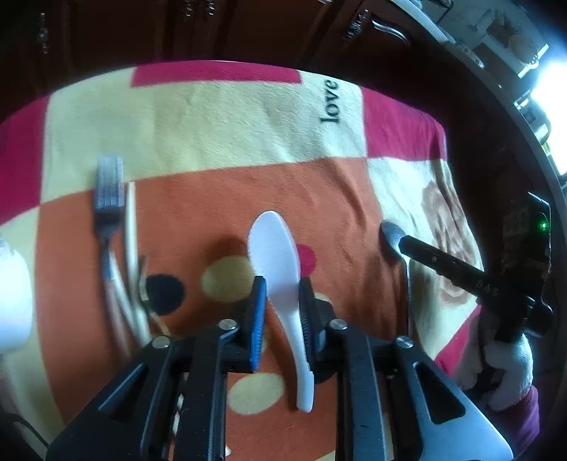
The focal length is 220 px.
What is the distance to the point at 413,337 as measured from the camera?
17.0 cm

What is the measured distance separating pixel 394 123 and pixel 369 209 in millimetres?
148

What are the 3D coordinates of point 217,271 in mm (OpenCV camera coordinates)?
(-43, 26, 143)

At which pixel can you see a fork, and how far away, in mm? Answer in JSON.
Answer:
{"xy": [108, 198], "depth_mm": 125}

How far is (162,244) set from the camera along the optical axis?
0.447ft

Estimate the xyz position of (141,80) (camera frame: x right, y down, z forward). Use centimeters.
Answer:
(-11.7, -12.9, 12.3)

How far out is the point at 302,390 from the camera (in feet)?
0.406

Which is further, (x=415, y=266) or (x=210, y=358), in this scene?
(x=415, y=266)

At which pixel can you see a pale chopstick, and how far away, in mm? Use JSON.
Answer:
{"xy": [131, 227], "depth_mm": 129}

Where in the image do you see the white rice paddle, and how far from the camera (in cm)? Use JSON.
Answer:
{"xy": [280, 269], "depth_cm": 12.9}

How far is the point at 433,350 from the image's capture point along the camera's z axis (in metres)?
0.175

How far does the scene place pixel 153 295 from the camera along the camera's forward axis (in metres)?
0.122

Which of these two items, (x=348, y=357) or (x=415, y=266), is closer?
(x=348, y=357)

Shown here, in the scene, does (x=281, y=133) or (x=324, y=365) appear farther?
(x=281, y=133)

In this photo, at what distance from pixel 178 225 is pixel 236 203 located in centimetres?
4.8

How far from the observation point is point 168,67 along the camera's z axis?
131mm

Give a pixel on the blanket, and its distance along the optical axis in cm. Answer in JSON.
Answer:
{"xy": [219, 124], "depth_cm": 16.6}

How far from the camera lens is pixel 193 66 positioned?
0.141 metres

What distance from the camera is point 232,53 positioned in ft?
1.401

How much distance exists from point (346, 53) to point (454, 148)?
47.0 cm

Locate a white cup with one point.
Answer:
(12, 294)

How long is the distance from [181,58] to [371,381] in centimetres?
66.0
